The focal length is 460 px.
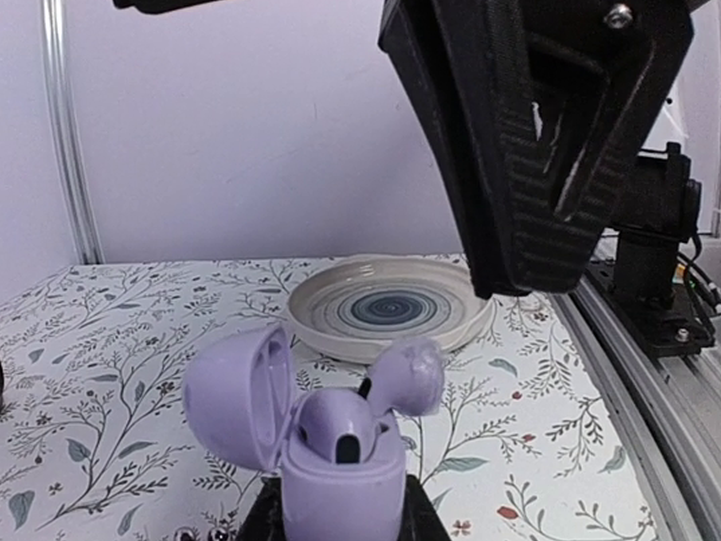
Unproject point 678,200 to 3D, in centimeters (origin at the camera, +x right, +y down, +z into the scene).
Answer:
(25.7, -5.5, 30.5)

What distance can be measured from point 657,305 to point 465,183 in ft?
1.212

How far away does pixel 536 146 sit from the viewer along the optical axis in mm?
82

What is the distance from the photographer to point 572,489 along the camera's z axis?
208mm

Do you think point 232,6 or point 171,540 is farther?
point 232,6

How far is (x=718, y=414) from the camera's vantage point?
0.767 ft

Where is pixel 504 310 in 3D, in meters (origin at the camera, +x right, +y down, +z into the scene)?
(0.135, 0.038, 0.414)

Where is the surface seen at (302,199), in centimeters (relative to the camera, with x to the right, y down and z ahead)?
(-8.0, -9.9, 62.6)

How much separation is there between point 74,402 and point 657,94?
39.9 centimetres

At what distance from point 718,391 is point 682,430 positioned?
0.059m

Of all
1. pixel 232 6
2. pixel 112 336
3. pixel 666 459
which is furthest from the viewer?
pixel 232 6

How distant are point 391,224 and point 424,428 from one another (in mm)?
386

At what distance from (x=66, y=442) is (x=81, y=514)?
78 millimetres

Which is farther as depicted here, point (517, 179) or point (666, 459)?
point (666, 459)

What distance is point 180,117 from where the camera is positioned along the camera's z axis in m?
0.604

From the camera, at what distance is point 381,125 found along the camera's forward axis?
1.892 feet

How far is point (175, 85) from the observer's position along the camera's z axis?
1.927ft

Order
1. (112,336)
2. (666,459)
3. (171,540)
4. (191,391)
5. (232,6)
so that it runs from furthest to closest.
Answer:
1. (232,6)
2. (112,336)
3. (666,459)
4. (171,540)
5. (191,391)

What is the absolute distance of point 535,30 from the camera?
0.089 m

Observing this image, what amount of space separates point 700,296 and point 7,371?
701 mm

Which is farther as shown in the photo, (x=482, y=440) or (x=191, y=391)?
(x=482, y=440)

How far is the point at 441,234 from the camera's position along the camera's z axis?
62.0 centimetres

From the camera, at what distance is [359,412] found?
69mm
